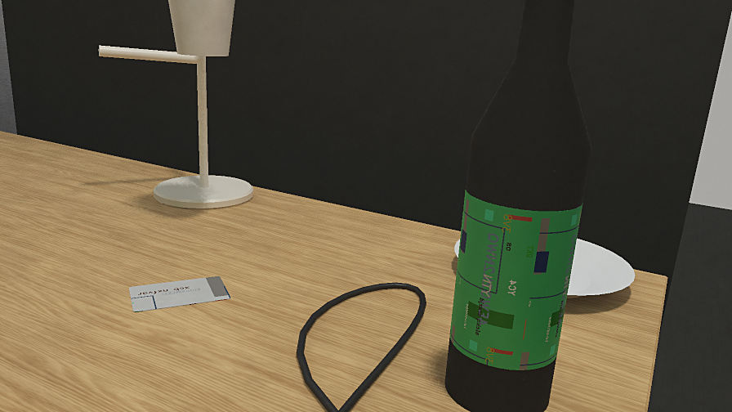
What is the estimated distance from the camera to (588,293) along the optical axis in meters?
0.56

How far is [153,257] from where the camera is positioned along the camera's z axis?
0.64 m

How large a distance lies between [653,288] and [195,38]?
55.7 centimetres

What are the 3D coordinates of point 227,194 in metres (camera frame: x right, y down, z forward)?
(-0.195, -0.016, 0.830)

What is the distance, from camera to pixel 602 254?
0.67m

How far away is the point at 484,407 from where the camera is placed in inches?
15.84

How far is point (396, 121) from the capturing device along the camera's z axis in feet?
3.38

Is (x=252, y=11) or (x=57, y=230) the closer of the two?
(x=57, y=230)

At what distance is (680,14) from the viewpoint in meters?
0.79

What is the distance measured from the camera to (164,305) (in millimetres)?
533

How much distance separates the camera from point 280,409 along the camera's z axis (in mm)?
401

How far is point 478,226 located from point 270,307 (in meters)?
0.24

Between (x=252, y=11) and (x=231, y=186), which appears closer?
(x=231, y=186)

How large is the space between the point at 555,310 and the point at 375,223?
42.2 cm

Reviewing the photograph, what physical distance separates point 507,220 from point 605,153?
0.59 m

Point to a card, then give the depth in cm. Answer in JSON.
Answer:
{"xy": [177, 293], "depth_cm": 55.6}

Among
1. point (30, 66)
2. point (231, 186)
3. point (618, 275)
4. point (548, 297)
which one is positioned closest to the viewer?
point (548, 297)

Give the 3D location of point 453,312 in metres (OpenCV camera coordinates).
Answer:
(0.062, 0.075, 0.417)
